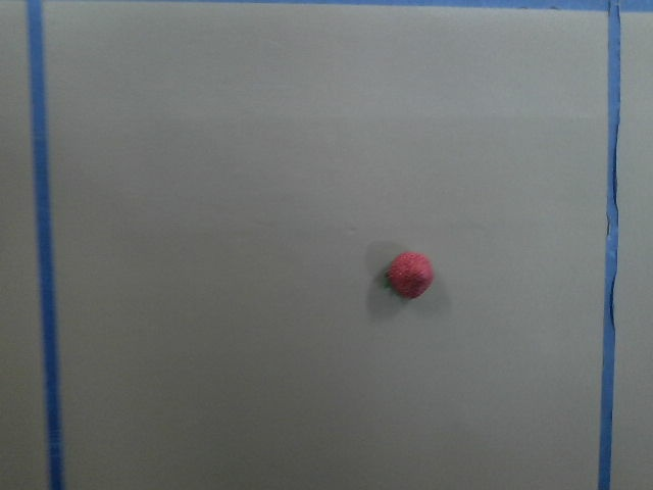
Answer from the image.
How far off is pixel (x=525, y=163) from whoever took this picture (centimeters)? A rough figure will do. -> 34 cm
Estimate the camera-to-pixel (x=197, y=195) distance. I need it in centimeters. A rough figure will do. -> 32 cm
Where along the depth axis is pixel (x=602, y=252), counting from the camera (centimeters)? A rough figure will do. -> 35 cm
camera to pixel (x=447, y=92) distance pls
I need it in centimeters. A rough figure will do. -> 33 cm
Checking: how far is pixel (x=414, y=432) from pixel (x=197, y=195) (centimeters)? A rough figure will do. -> 23 cm
